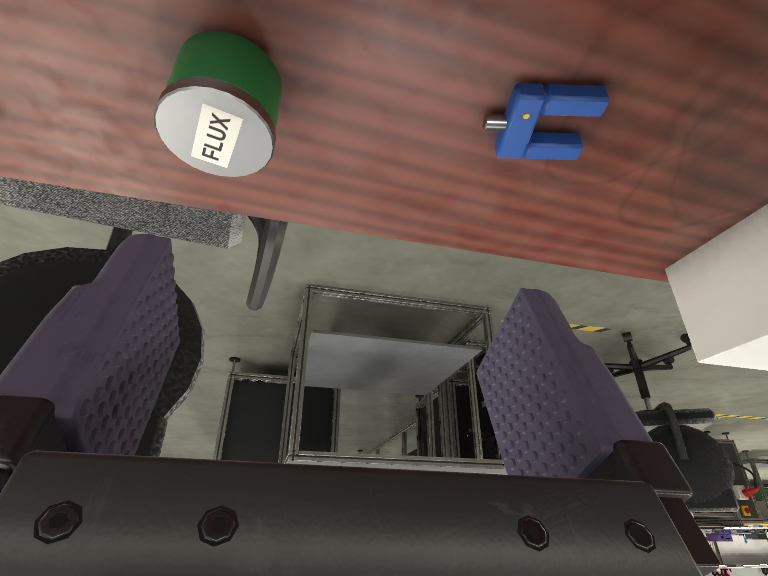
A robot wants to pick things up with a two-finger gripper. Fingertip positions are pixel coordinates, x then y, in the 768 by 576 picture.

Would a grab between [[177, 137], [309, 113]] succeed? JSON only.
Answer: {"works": true}

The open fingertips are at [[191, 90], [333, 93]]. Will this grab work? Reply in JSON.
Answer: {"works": false, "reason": "finger_hits_object"}

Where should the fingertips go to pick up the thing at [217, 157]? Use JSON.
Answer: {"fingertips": [[145, 67], [296, 127]]}

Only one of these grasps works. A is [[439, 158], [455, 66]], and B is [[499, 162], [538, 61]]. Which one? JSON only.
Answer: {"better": "B", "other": "misses"}

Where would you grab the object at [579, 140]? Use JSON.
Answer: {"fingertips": [[520, 160], [556, 68]]}

